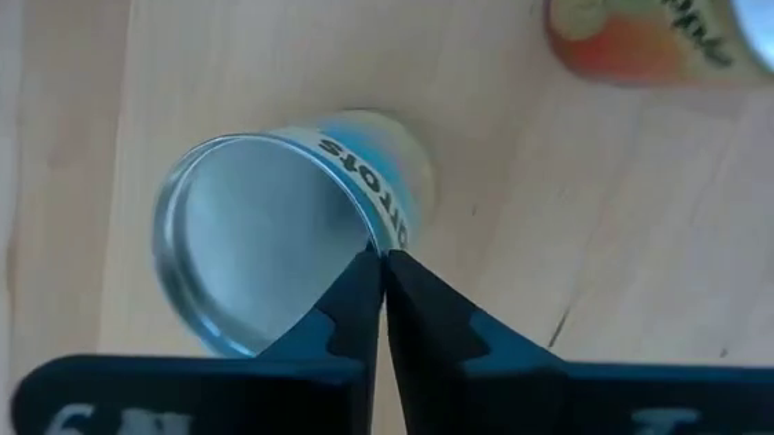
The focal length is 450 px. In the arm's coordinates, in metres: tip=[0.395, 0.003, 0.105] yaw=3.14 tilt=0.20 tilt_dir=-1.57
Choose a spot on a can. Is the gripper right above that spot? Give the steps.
Can: pixel (280, 198)
Spot straight below the gripper: (359, 196)
Offset right in the picture ≈ -0.026 m
Offset up in the picture ≈ 0.015 m
Picture right, in the arm's axes = (cos(yaw), sin(yaw)) = (cos(3.14), sin(3.14)) = (-1.000, 0.002)
Picture up, in the arm's axes = (-sin(yaw), cos(yaw)) = (-0.002, -1.000)
Move = offset right × picture right + offset up × picture up = -0.026 × (-1.000, 0.002) + 0.015 × (-0.002, -1.000) = (0.026, -0.015) m
New position = tip + move = (0.395, 0.003) + (0.026, -0.015) = (0.421, -0.012) m
Length of the move = √(0.026² + (-0.015)²) = 0.030 m
Lined up (within 0.02 m)? 0.030 ≥ 0.02, so no
